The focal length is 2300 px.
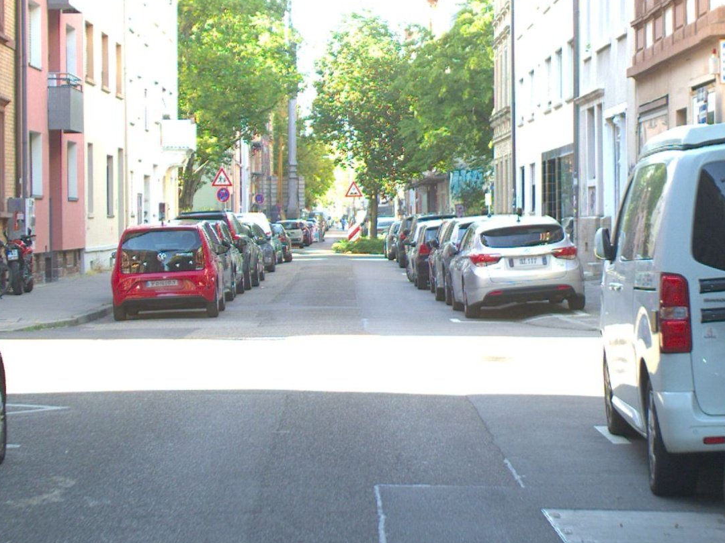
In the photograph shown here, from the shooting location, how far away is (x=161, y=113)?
7281 centimetres

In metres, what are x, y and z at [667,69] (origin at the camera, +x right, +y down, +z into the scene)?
(5.45, -3.59, 41.12)

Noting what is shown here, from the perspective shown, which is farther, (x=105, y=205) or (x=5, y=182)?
(x=105, y=205)

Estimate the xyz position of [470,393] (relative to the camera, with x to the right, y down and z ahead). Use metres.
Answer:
(0.88, 0.99, 18.83)

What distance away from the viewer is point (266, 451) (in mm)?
14381

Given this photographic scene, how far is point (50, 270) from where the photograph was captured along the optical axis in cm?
4263

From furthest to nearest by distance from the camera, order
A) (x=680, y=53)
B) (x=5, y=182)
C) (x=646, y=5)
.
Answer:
(x=646, y=5) > (x=5, y=182) > (x=680, y=53)

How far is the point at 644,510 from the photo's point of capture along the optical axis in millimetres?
11646

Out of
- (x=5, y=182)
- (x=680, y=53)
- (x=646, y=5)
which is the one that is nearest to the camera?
(x=680, y=53)

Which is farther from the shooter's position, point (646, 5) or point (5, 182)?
point (646, 5)

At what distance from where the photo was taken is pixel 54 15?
161 feet

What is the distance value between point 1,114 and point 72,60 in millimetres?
11608

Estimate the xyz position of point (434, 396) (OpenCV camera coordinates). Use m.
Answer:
(0.58, 0.99, 18.44)

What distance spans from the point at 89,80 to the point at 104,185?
3.52m

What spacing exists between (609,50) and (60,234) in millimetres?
12716

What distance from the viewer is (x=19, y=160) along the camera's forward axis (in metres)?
43.9

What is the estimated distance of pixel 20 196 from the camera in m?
43.8

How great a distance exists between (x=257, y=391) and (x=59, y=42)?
31.4m

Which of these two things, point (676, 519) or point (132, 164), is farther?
point (132, 164)

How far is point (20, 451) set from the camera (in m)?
13.8

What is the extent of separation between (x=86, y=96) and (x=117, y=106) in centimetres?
985

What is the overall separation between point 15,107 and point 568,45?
2319cm

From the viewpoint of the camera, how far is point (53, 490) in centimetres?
1254
